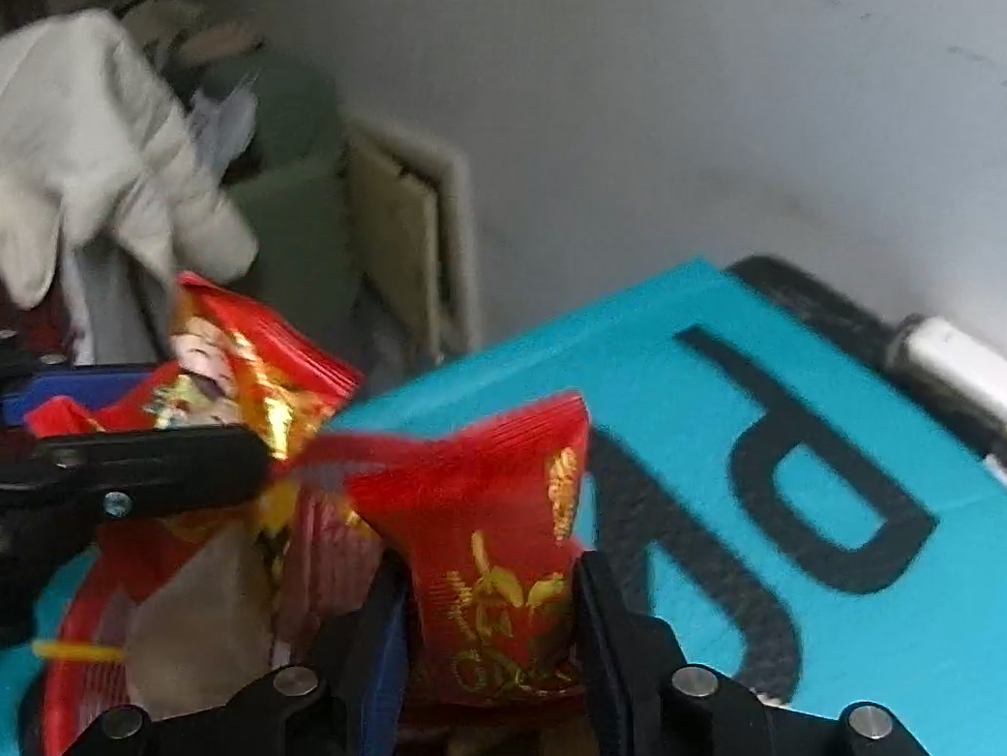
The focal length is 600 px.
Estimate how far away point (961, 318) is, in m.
0.301
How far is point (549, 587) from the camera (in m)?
0.104
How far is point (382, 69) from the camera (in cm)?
78.4
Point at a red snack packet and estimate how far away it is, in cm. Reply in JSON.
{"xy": [477, 508], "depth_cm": 10.5}
